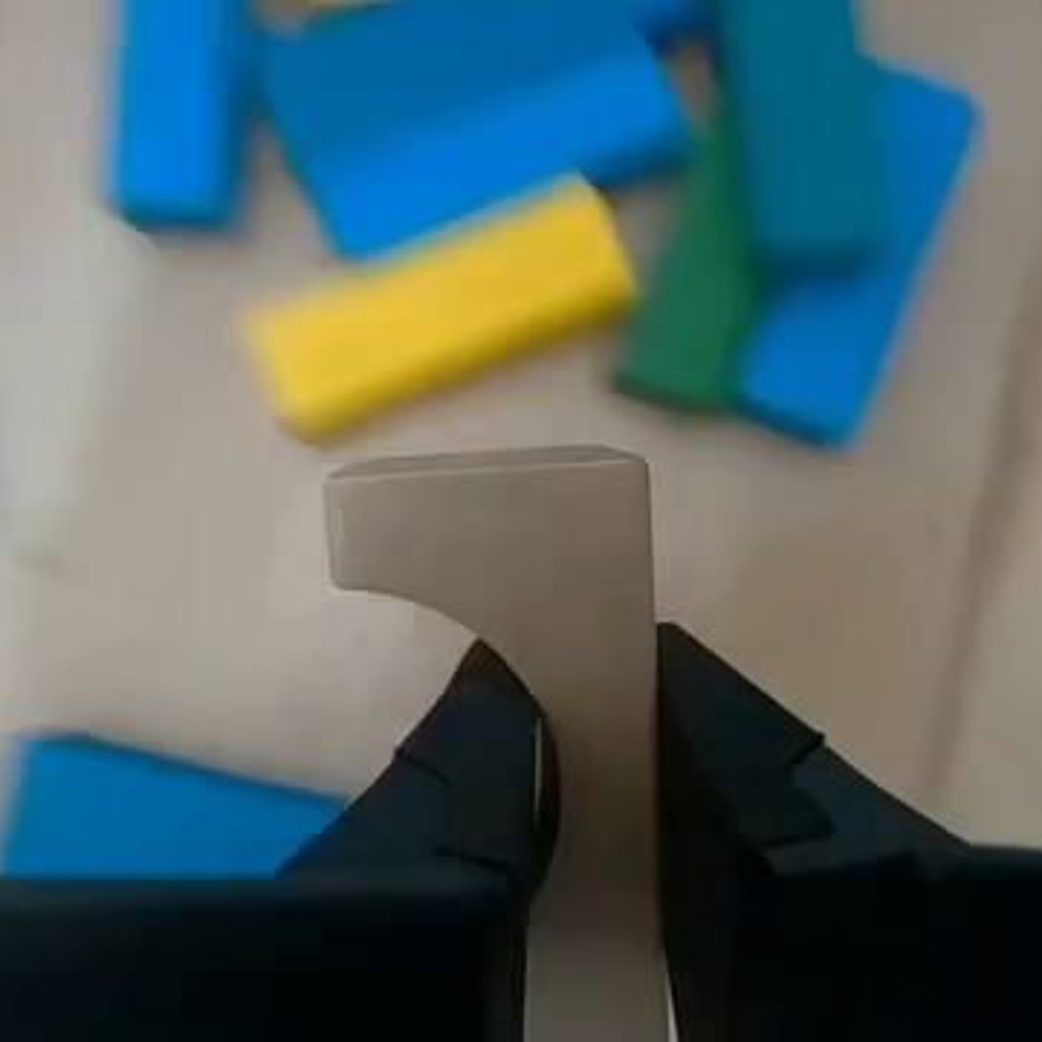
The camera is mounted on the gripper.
Is the yellow bar's width under 1 cm?
no

What's the green block at <696, 316>'s width in cm? Roughly is fine. Number only.
2

Roughly how long would you say the green block at <696, 316> is in cm? Roughly is fine. Number only.
5

How far does the yellow bar lie from the point of view of this shot in cm? Roughly is fine. Number only.
18

Longest side of the yellow bar — how long in cm? Roughly is fine. Number only.
7

